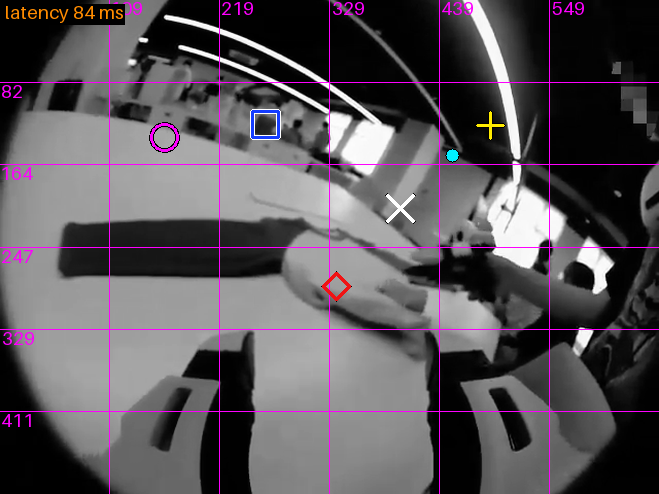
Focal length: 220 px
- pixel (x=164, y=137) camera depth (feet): 1.7
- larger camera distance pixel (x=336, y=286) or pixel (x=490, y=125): pixel (x=490, y=125)
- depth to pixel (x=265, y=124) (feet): 6.9
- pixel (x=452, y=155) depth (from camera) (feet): 14.5
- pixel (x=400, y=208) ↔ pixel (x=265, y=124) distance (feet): 10.7
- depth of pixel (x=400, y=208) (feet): 14.8
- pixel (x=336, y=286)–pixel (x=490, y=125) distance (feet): 13.3
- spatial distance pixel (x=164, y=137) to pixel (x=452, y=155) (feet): 17.7
